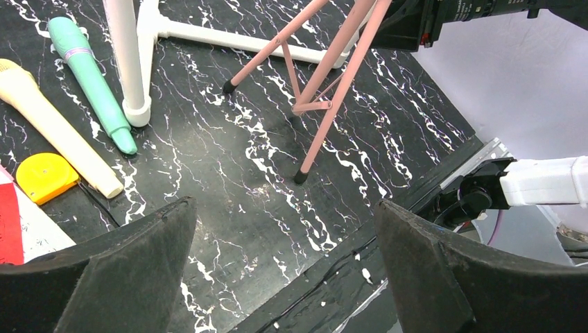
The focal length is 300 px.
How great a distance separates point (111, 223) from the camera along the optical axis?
396 mm

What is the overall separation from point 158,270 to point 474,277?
10.0cm

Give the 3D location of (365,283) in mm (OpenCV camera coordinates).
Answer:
(125, 184, 483)

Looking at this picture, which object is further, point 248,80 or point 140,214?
point 248,80

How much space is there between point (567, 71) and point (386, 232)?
0.701 metres

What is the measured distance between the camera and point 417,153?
2.074 ft

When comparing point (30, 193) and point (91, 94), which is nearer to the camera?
point (30, 193)

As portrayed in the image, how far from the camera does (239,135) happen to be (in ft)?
1.674

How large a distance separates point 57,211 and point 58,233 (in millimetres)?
29

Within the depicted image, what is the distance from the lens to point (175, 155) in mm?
460

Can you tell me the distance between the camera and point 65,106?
0.435 metres

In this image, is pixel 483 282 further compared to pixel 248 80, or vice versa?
pixel 248 80

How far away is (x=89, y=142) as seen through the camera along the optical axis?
427 mm

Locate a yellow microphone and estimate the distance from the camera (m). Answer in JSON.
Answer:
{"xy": [49, 118], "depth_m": 0.389}

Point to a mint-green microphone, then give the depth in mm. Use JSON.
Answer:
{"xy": [90, 76], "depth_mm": 429}

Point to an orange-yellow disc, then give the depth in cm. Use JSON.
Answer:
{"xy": [45, 177], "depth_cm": 37.4}

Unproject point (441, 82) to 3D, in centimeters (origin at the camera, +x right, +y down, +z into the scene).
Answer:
(38.5, -21.8, 75.0)

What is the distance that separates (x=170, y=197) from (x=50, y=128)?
0.175 meters

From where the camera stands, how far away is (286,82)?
59.1 cm

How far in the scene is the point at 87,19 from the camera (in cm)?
50.2
